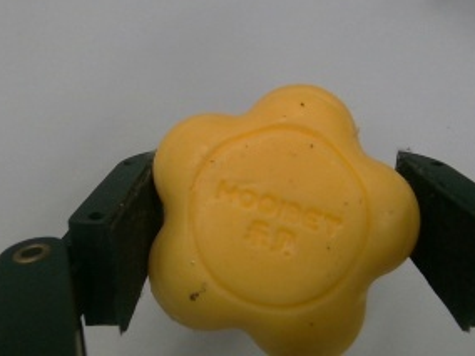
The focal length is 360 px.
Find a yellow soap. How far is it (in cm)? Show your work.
Pixel: (291, 224)
Opposite edges: (167, 214), (417, 226)
Apparent size = √((417 − 167)² + (226 − 214)²) = 250 px
Real size ≈ 5.3 cm
Distance = focal length × real size / apparent size = 360 × 5.3 / 250 = 7.6 cm
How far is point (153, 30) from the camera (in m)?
0.20
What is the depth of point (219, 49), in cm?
18.8
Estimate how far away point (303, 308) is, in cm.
7.0
